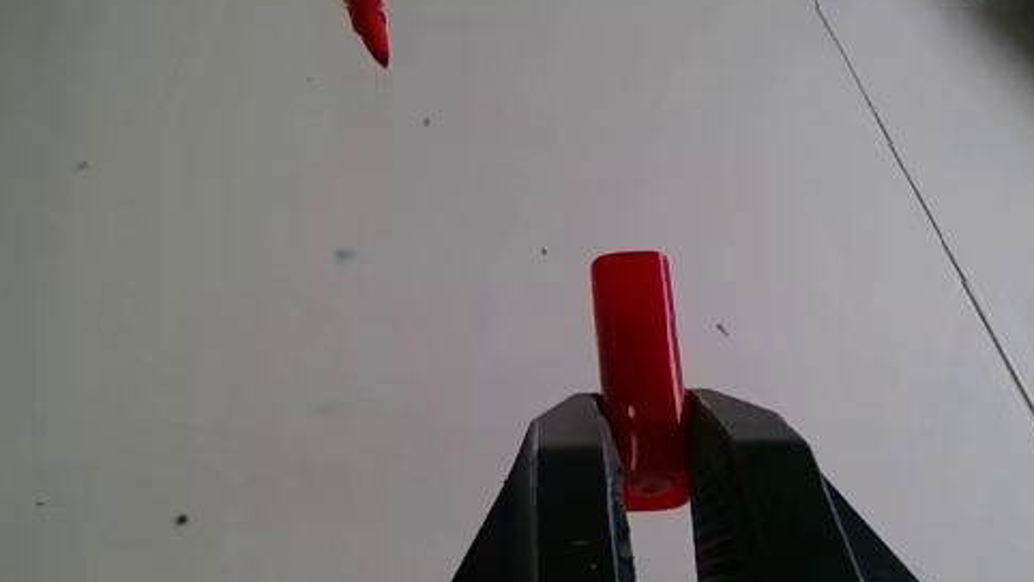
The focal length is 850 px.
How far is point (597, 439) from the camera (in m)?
0.081
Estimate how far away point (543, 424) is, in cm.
8.6
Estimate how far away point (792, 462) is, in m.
0.074
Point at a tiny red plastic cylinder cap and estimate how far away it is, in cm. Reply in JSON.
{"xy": [631, 286], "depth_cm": 10.3}
